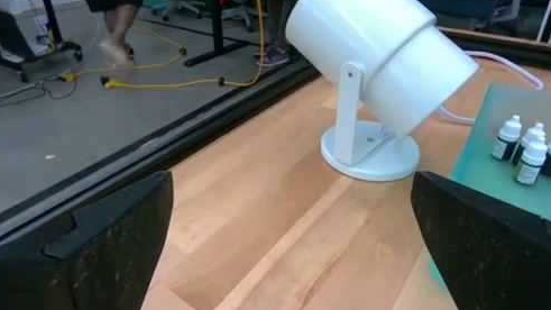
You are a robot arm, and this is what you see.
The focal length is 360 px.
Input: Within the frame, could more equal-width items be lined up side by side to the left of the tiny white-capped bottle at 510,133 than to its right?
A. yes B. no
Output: A. yes
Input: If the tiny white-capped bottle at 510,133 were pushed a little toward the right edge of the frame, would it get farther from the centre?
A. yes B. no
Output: A. yes
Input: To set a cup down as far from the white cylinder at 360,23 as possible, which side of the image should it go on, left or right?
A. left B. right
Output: A. left
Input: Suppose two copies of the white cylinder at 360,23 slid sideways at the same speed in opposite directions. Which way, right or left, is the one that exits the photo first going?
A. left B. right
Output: B. right
